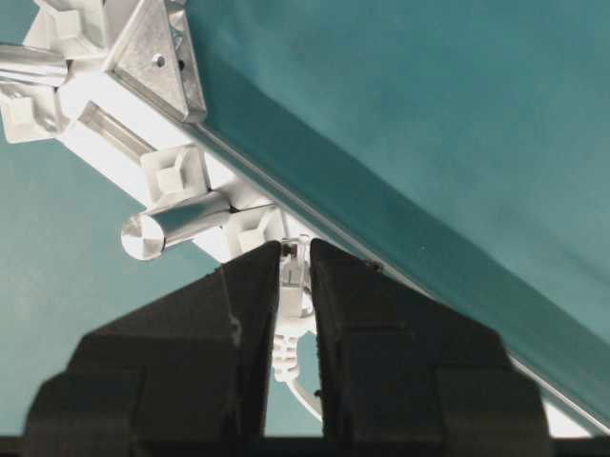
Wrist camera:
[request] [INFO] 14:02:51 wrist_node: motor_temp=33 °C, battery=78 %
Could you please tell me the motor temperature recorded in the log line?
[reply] 33 °C
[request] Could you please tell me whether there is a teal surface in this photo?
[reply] Yes, there is a teal surface in the photo.
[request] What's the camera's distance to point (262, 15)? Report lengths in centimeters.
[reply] 21.8 cm
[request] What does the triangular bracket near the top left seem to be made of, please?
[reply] Shiny, silvery metal
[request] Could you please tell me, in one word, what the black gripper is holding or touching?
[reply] Cable
